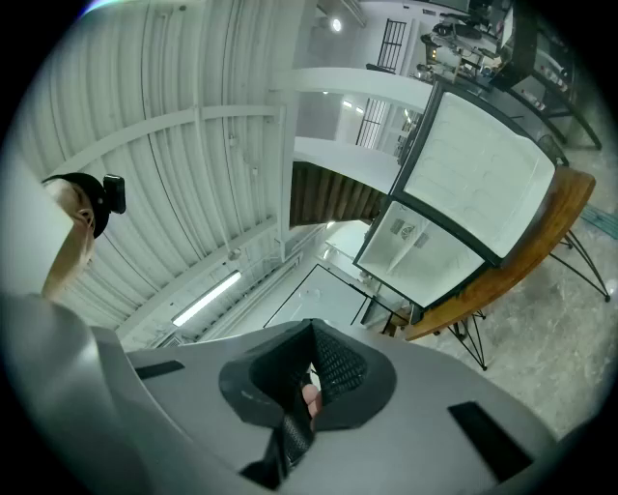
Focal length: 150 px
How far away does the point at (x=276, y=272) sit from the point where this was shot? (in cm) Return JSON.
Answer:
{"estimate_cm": 333.1}
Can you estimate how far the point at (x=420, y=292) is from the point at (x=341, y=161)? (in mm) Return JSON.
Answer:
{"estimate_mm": 1632}
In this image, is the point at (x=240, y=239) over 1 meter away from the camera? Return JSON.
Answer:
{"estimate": true}
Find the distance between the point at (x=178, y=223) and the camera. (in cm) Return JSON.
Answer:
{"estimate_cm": 125.1}
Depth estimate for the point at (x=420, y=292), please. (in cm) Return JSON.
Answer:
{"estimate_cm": 62.0}
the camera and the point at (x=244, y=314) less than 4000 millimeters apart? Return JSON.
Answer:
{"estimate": true}
